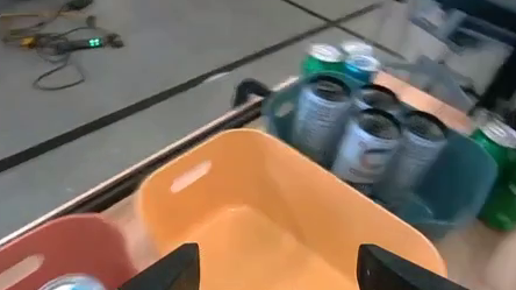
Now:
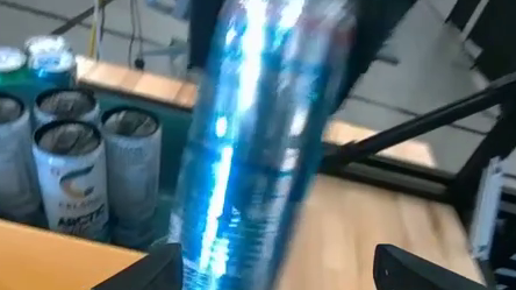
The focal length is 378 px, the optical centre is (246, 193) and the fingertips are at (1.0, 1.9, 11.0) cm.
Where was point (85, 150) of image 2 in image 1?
[389, 137]
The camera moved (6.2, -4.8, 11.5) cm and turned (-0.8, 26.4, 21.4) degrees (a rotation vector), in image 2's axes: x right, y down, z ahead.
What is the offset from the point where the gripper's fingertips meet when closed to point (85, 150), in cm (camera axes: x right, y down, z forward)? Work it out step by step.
In image 1: (389, 137)
Lens distortion: small
Without the rotation = (389, 137) rotated by (0.8, -26.4, -21.4) degrees = (183, 120)
Disparity in x = 183 − 85 = 98 px
Pixels from centre = 183 − 246 = -63 px
Depth = (focal length × move right − pixels from centre × move ahead) / disparity = (378 × 6.2 − (-63) × 11.5) / 98 = (2343.6 − (-724.5)) / 98 = 3068.1 / 98 = 31.3 cm
Right of the camera = (x − centre x) × depth / focal length = (85 − 246) × 31.3 / 378 = -13.3 cm
Down from the camera = (y − centre y) × depth / focal length = (150 − 193) × 31.3 / 378 = -3.6 cm
Offset = (right, down, depth) − fingertips = (-13.3, -3.6, 31.3) − (1.0, 1.9, 11.0) = (-14.3, -5.5, 20.3) cm
Would the fingertips close on that exact spot? no
